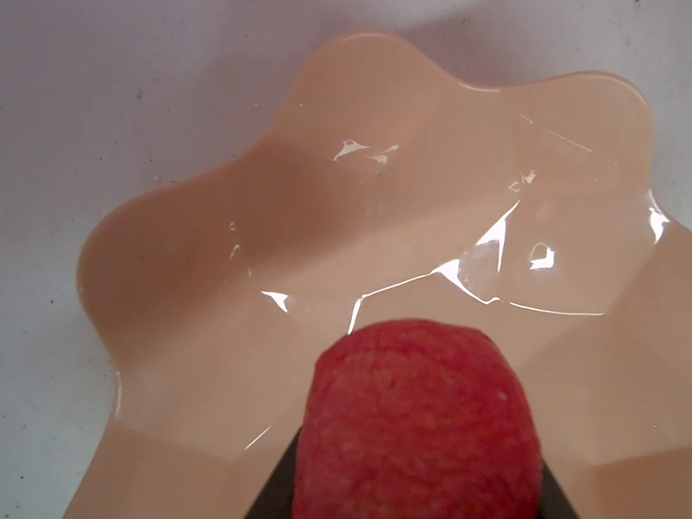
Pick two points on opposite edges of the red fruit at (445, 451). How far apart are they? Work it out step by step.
True span ≈ 4.1 cm
Endpoints: (298, 451), (539, 451)
Span in pixels = 539 - 298 = 241 px
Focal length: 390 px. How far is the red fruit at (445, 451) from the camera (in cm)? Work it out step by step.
Depth = focal length × true span / span in pixels = 390 × 4.1 / 241 = 6.6 cm
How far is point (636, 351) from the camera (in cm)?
17.9
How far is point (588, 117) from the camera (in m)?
0.146
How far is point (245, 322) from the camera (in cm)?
16.3
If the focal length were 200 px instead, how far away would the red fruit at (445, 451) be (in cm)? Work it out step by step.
Depth = focal length × true span / span in pixels = 200 × 4.1 / 241 = 3.4 cm
